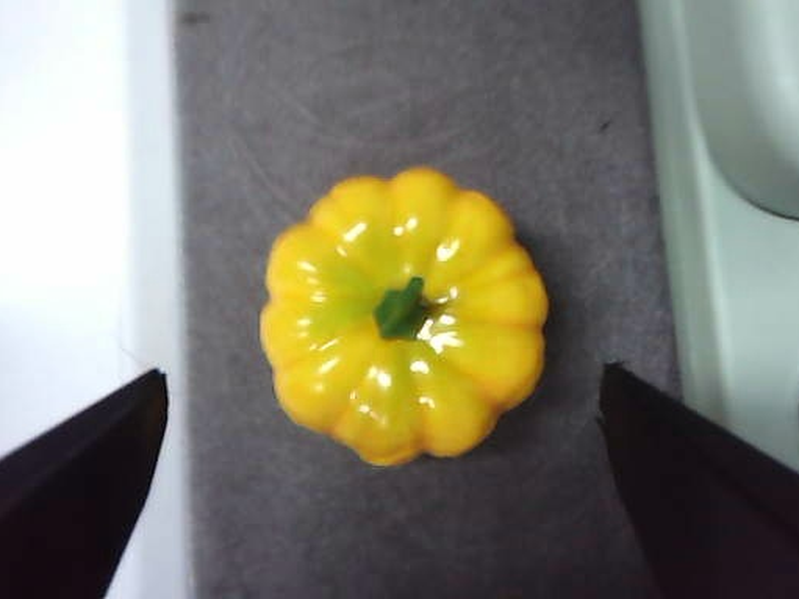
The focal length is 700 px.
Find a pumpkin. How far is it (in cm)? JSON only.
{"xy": [404, 312], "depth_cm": 16.6}
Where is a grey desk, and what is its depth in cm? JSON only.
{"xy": [388, 36], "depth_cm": 24.0}
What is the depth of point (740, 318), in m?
0.174
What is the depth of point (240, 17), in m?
0.241
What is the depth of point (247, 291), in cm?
23.0
